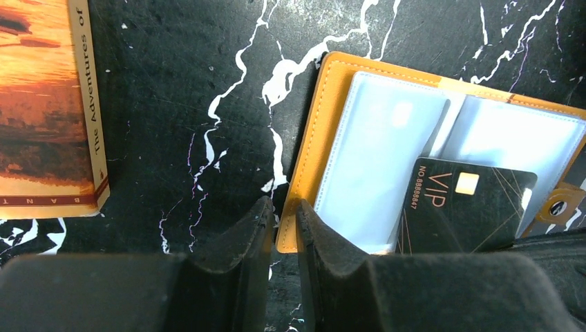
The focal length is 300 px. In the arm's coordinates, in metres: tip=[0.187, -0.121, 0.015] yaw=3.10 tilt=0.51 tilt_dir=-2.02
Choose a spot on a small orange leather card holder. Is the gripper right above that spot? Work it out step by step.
Small orange leather card holder: at (343, 65)
Where the gripper would land: (282, 204)
Offset right in the picture ≈ 0.025 m
Offset up in the picture ≈ 0.065 m
Picture right, in the arm's axes = (cos(yaw), sin(yaw)) = (cos(3.10), sin(3.10)) = (-0.999, 0.042)
Picture up, in the arm's axes = (-sin(yaw), cos(yaw)) = (-0.042, -0.999)
Move = offset right × picture right + offset up × picture up = 0.025 × (-0.999, 0.042) + 0.065 × (-0.042, -0.999) = (-0.028, -0.064) m
New position = tip + move = (0.187, -0.121) + (-0.028, -0.064) = (0.159, -0.185) m
Length of the move = √((-0.028)² + (-0.064)²) = 0.070 m
Lined up (within 0.02 m)? 0.070 ≥ 0.02, so no
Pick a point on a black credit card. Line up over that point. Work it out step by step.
Black credit card: at (466, 198)
Where the gripper would land: (282, 204)
Offset right in the picture ≈ 0.091 m
Offset up in the picture ≈ 0.003 m
Picture right, in the arm's axes = (cos(yaw), sin(yaw)) = (cos(3.10), sin(3.10)) = (-0.999, 0.042)
Picture up, in the arm's axes = (-sin(yaw), cos(yaw)) = (-0.042, -0.999)
Move = offset right × picture right + offset up × picture up = 0.091 × (-0.999, 0.042) + 0.003 × (-0.042, -0.999) = (-0.091, 0.001) m
New position = tip + move = (0.187, -0.121) + (-0.091, 0.001) = (0.096, -0.120) m
Length of the move = √((-0.091)² + 0.001²) = 0.091 m
Lined up before moving (within 0.02 m)? 0.091 ≥ 0.02, so no
